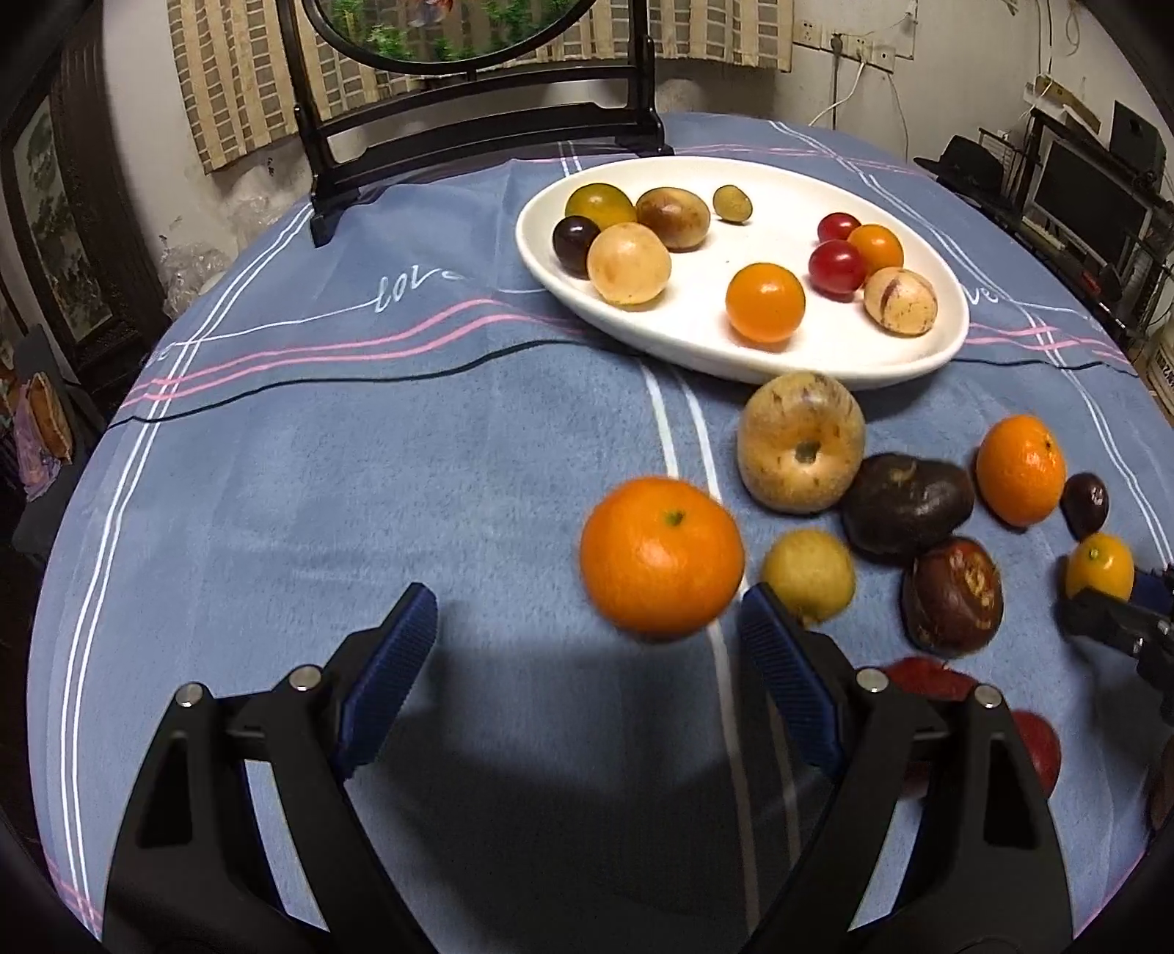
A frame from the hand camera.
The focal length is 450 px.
Tell me the distance between the camera and the dark brown fruit @ x=952, y=591. Answer in inches.
Answer: 3.8
Tell me the distance between the camera and the white plate. Answer in inches.
Answer: 7.1
Tell me the distance between the camera and the orange @ x=662, y=561. Answer in inches.
Answer: 4.0
What's the orange @ x=662, y=561's width (inches)?
Answer: 1.7
